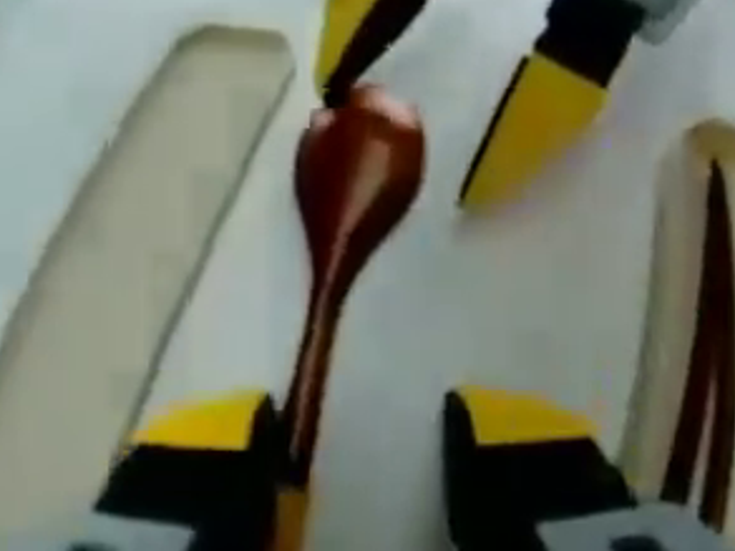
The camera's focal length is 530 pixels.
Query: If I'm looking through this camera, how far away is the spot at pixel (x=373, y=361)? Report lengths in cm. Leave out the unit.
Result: 13.7
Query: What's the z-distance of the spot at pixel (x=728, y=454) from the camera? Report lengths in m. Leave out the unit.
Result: 0.112
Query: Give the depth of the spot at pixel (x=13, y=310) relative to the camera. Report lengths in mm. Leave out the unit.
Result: 144
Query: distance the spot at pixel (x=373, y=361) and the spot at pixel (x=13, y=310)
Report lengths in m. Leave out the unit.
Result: 0.116
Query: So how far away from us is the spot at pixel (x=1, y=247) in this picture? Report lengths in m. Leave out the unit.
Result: 0.160
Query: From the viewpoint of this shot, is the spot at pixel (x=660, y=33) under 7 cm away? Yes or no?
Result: no
